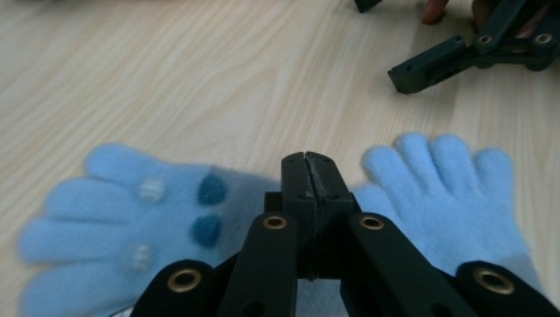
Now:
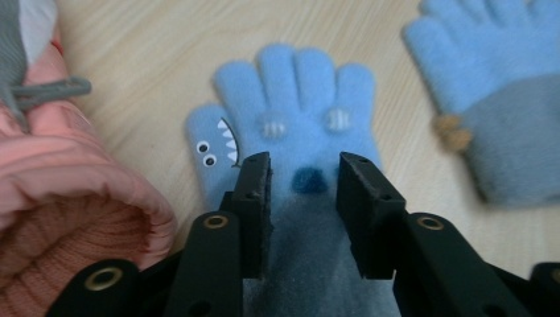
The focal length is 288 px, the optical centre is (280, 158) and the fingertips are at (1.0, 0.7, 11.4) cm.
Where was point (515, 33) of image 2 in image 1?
[463, 202]
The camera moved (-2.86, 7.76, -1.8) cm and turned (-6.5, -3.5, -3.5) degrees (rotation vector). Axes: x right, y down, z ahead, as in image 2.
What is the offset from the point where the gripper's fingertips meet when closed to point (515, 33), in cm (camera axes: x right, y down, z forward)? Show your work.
In image 1: (463, 202)
Lens distortion: small
Without the rotation = (463, 202) rotated by (6.5, 3.5, 3.5) degrees = (484, 182)
Disparity in y = 182 - 33 = 149 px
Pixels from centre = 182 - 158 = 24 px
Depth = (focal length * move down - pixels from centre * move ahead) / disparity = (288 * 7.76 - 24 * (-1.8)) / 149 = (2234.88 - (-43.2)) / 149 = 2278.08 / 149 = 15.3 cm
Right of the camera ≈ 12.7 cm
Down from the camera ≈ -6.7 cm
From the fingertips = (right, down, depth) - fingertips = (12.7, -6.7, 15.3) - (1.0, 0.7, 11.4) = (11.7, -7.4, 3.9) cm
Would closing now pinch that exact spot? no
